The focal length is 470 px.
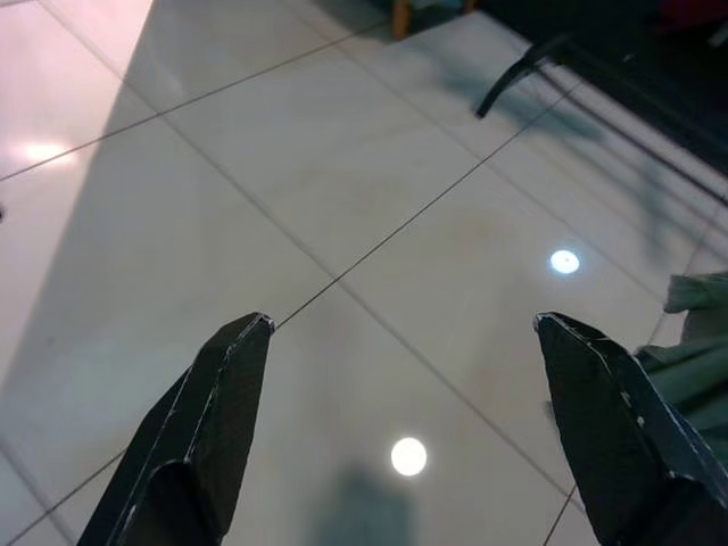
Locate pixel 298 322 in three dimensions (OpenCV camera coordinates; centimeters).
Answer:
(-12.6, 9.1, 82.7)

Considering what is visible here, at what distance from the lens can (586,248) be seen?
43.59 inches

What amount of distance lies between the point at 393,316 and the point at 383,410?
17.7 centimetres

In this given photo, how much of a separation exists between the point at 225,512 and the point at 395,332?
2.585 ft

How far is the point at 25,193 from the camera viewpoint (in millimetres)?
821

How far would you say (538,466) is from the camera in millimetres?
794

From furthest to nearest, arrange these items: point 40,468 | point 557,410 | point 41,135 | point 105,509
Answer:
point 41,135 → point 40,468 → point 557,410 → point 105,509

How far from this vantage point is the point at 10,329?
28.00 inches

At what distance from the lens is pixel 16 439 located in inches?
25.12

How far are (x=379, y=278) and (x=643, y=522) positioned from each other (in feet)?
2.76

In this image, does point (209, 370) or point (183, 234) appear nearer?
point (209, 370)

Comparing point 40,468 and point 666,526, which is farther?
point 40,468

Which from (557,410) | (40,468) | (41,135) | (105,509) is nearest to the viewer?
(105,509)

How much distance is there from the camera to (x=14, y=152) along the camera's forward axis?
2.769ft

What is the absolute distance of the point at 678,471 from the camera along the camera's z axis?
6.5cm

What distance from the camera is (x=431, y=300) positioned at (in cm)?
91.5

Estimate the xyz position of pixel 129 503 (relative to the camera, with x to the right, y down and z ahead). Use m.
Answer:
(-0.032, 0.031, 0.061)

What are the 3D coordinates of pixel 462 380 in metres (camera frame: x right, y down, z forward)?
(0.169, 0.199, 0.843)

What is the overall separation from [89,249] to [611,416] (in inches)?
35.25

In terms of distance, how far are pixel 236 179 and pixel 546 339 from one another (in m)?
0.90

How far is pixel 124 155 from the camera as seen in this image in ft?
2.93

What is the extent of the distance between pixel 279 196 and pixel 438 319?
0.40m
